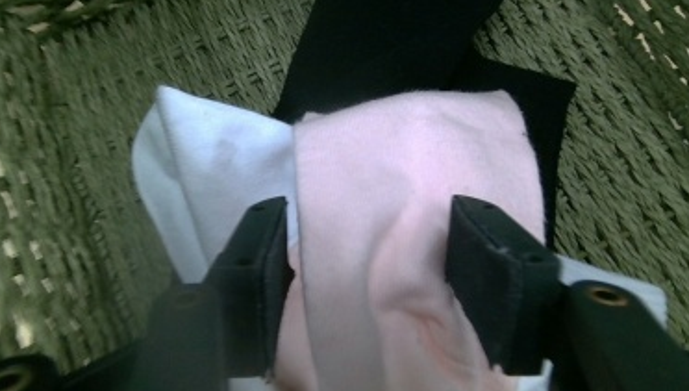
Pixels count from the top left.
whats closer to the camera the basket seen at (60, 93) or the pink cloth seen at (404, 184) pink cloth
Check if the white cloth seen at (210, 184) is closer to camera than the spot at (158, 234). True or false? true
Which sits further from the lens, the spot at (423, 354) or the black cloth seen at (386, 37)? black cloth seen at (386, 37)
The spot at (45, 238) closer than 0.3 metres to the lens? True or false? true
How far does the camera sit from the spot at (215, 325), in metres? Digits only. 0.059
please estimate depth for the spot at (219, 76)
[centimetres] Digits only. 18.0
